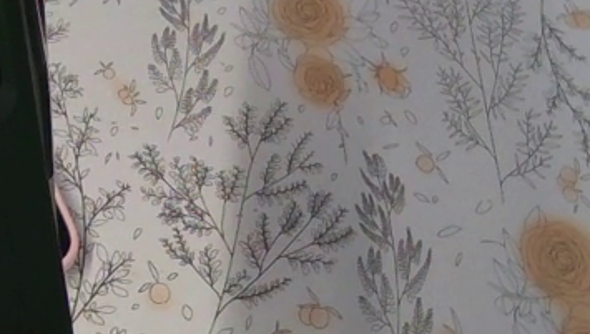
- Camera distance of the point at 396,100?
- 0.379 m, roughly.
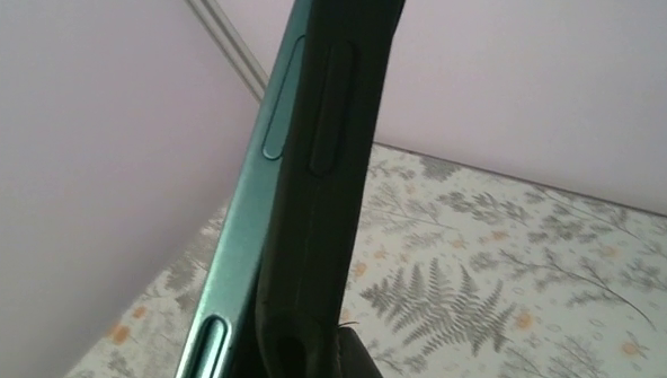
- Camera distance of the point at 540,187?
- 0.516 m, roughly.
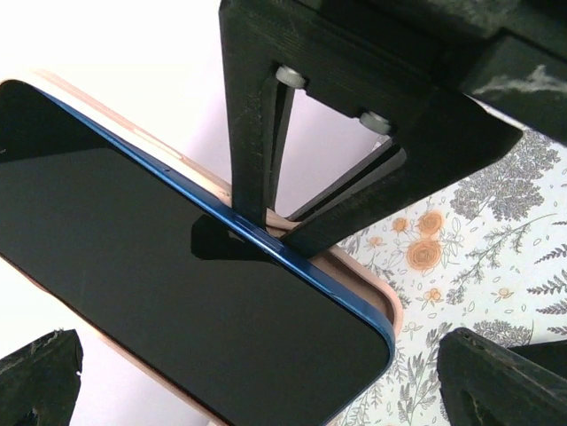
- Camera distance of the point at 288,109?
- 0.116 m, roughly.
